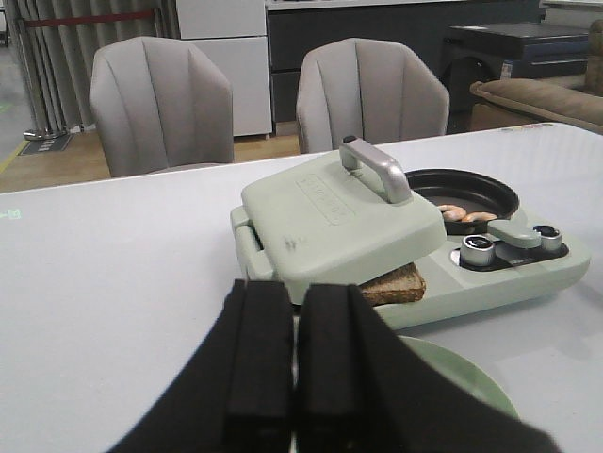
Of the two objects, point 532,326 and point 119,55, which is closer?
point 532,326

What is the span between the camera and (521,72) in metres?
2.010

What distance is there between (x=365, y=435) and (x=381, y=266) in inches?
13.56

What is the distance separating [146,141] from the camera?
1702 millimetres

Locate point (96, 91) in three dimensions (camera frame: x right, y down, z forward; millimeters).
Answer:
(-673, -374, 1524)

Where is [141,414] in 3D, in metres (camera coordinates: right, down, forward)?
(-0.138, 0.180, 0.401)

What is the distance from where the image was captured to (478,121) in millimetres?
1970

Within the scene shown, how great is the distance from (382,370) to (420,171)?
0.619 meters

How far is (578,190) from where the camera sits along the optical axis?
0.783 m

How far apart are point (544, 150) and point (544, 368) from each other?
2.099 ft

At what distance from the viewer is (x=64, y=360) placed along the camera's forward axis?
0.461 m

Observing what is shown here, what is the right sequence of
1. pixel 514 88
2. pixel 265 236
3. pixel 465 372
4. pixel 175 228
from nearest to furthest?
pixel 465 372 → pixel 265 236 → pixel 175 228 → pixel 514 88

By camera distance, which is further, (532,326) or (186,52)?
(186,52)

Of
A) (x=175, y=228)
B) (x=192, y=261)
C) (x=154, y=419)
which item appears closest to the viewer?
(x=154, y=419)

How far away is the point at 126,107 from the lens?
1630mm

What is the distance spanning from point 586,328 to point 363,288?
24.9cm

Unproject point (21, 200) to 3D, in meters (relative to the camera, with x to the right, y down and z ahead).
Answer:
(-0.491, -0.009, 0.814)

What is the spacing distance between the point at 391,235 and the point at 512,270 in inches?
5.94

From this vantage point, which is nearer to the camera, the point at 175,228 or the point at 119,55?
the point at 175,228

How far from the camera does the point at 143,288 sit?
0.569 m

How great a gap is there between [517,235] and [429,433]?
1.463 feet

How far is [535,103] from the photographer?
5.545 feet

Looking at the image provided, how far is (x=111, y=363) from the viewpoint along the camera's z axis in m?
0.455
